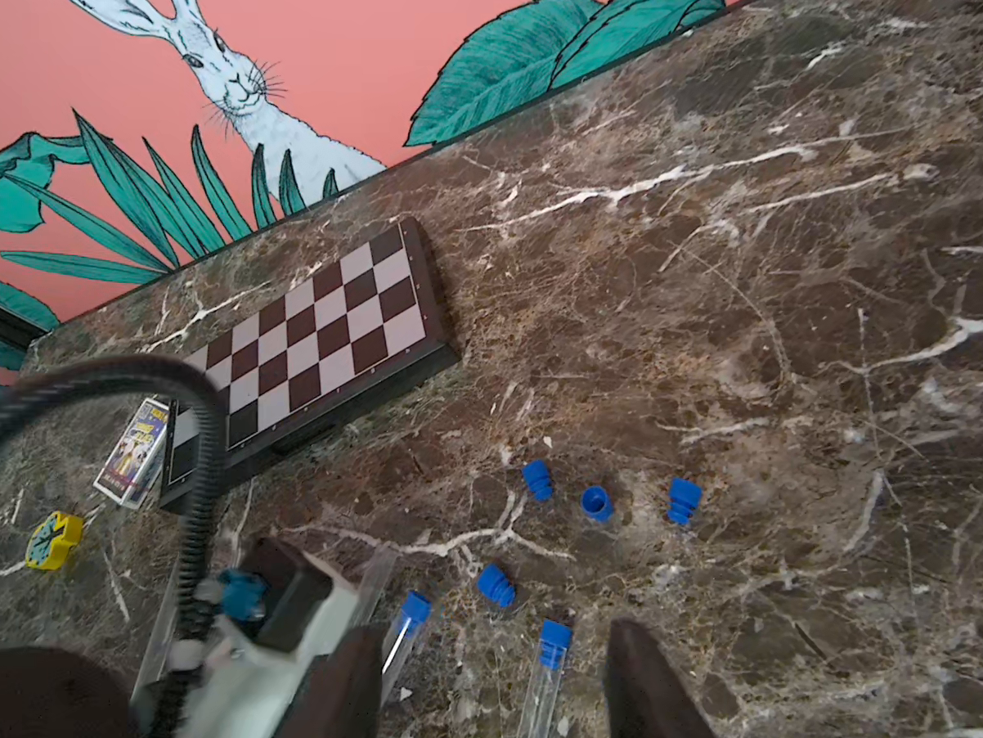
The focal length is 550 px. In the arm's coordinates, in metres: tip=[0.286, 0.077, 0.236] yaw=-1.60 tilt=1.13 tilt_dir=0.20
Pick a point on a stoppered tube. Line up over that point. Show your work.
Stoppered tube: pixel (536, 715)
Spot straight below the gripper: (693, 718)
Offset right in the image ≈ -0.080 m
Offset up in the image ≈ 0.002 m
Image right, in the arm's axes = (cos(yaw), sin(yaw)) = (cos(-1.60), sin(-1.60)) = (-0.029, -1.000)
Image up, in the arm's axes = (-sin(yaw), cos(yaw)) = (1.000, -0.029)
Move = offset right * image right + offset up * image up = -0.080 * (-0.029, -1.000) + 0.002 * (1.000, -0.029) = (0.004, 0.080) m
Goal = tip + move = (0.286, 0.077) + (0.004, 0.080) = (0.290, 0.157) m
Distance to move = sqrt(0.004^2 + 0.080^2) = 0.080 m
Lined up already (within 0.02 m)? 0.080 >= 0.02, so no
